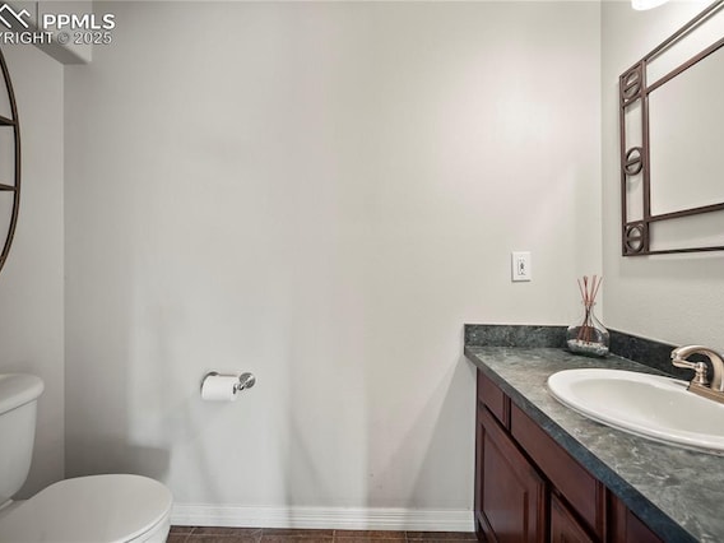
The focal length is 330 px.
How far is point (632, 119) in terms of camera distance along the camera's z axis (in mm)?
1276

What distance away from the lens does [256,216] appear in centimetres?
149

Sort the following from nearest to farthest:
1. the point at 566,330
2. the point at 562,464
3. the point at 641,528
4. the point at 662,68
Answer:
the point at 641,528 → the point at 562,464 → the point at 662,68 → the point at 566,330

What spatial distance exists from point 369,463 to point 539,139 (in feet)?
5.37

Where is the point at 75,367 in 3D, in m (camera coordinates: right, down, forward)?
(-1.31, 0.44, 1.52)

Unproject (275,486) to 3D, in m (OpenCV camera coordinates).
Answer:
(-0.39, 0.98, 1.50)

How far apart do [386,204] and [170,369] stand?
1.23 meters

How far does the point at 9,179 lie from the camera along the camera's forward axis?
1255mm

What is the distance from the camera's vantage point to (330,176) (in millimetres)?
1481

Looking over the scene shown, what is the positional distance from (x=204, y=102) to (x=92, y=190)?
65 centimetres

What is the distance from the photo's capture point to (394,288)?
58.4 inches

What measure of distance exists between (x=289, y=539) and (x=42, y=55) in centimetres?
235

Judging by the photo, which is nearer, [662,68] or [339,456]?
[662,68]

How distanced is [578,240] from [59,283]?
91.7 inches

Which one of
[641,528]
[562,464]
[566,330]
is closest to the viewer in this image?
[641,528]

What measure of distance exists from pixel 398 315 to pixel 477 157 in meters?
0.79

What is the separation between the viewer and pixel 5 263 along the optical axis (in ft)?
4.27

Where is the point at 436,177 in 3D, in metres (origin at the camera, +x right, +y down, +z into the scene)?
(0.34, -0.42, 1.48)

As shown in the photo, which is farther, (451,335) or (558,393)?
(451,335)

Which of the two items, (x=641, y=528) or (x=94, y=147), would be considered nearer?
(x=641, y=528)

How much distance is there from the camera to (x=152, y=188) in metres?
1.50

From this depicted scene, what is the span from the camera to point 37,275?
1411 millimetres

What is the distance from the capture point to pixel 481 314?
1.48m
